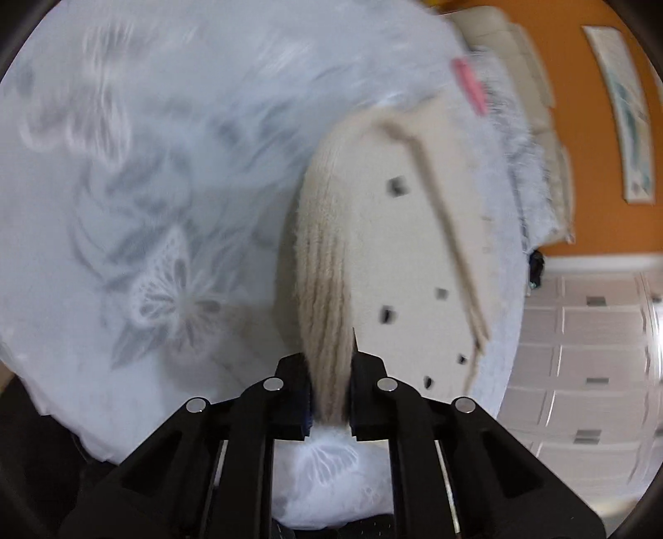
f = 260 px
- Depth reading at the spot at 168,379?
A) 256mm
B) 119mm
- B
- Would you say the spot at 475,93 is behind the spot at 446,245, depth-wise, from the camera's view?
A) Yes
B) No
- A
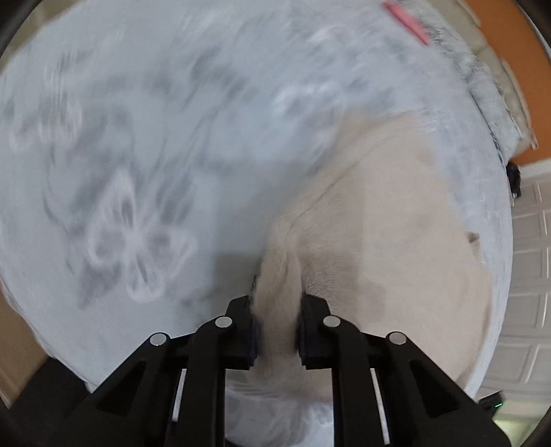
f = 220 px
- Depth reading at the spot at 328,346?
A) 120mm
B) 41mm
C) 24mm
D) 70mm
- D
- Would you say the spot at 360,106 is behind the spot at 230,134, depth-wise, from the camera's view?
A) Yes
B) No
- A
